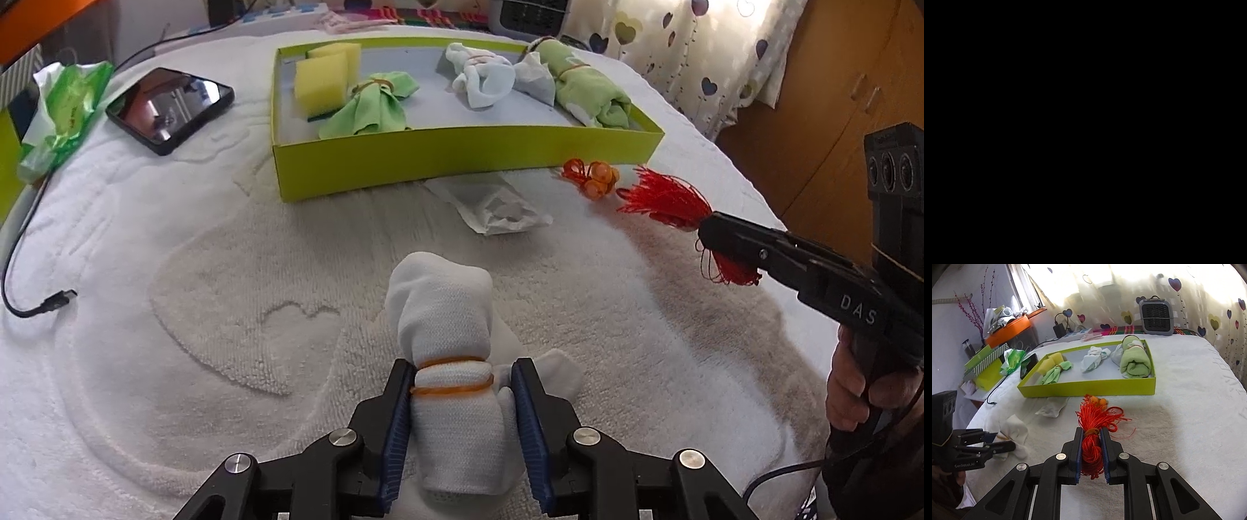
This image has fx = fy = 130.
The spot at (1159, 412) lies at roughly 15.7cm from the camera.
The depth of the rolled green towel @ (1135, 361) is 19.8cm.
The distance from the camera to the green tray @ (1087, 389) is 20.7cm.
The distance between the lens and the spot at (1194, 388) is 16.4cm.
